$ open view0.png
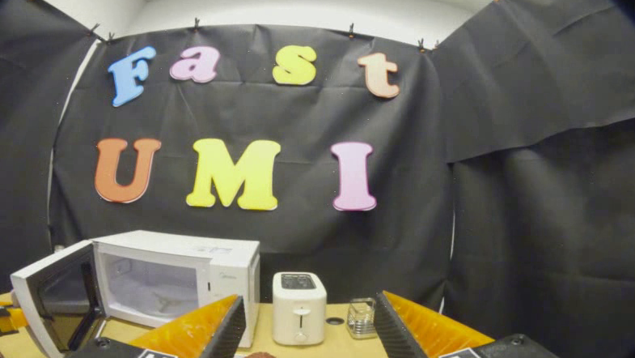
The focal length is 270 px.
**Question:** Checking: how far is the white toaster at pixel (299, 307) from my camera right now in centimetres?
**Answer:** 51.0 cm

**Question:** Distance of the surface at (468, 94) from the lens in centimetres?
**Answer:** 93.2 cm

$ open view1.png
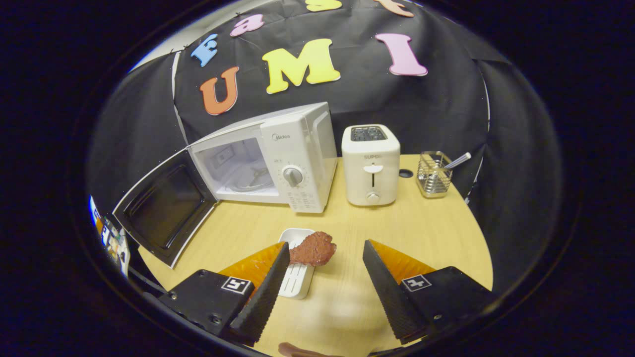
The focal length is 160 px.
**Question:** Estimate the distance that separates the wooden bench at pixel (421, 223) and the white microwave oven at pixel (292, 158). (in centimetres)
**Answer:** 31.7 cm

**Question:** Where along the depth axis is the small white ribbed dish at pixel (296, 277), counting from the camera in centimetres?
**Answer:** 20.3 cm

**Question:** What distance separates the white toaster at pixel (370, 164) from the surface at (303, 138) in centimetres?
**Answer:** 14.6 cm

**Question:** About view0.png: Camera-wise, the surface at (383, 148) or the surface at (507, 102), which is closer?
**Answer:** the surface at (507, 102)

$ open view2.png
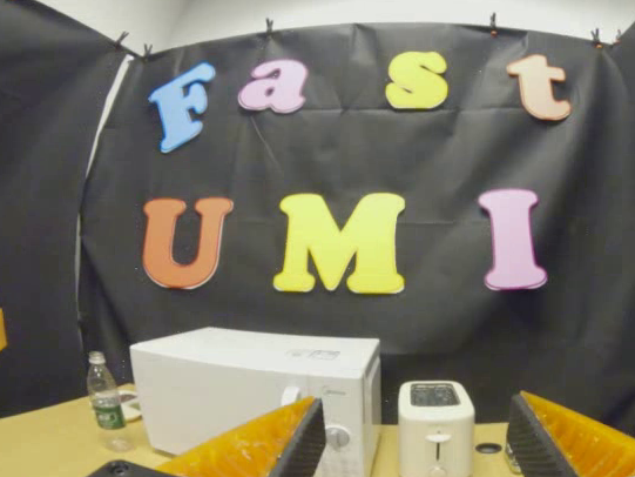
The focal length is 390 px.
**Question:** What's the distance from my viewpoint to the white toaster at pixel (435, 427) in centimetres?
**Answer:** 49.7 cm

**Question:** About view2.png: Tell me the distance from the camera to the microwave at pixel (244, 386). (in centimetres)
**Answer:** 55.0 cm

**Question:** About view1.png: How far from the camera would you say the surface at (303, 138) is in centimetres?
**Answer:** 26.5 cm

